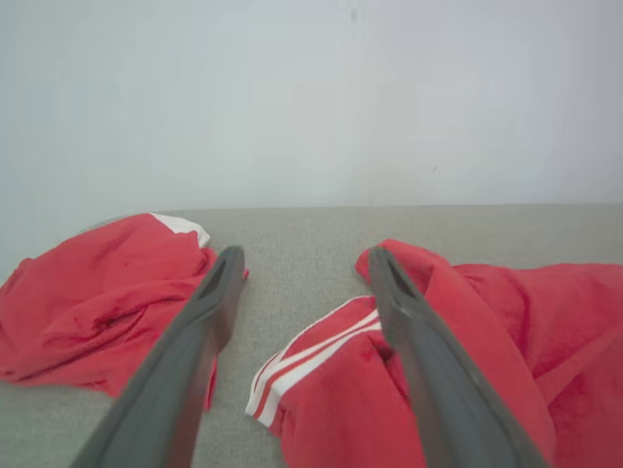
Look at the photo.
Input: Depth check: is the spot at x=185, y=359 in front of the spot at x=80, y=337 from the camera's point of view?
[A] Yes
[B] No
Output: A
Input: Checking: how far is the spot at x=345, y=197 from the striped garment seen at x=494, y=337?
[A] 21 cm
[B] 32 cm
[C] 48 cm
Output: C
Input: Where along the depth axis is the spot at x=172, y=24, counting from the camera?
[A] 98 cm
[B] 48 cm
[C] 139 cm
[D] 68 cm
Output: B
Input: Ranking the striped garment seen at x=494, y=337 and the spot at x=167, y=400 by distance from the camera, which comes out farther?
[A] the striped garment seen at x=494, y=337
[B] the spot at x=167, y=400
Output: A
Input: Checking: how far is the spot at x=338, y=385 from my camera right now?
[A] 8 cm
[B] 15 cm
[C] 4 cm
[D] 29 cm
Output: B
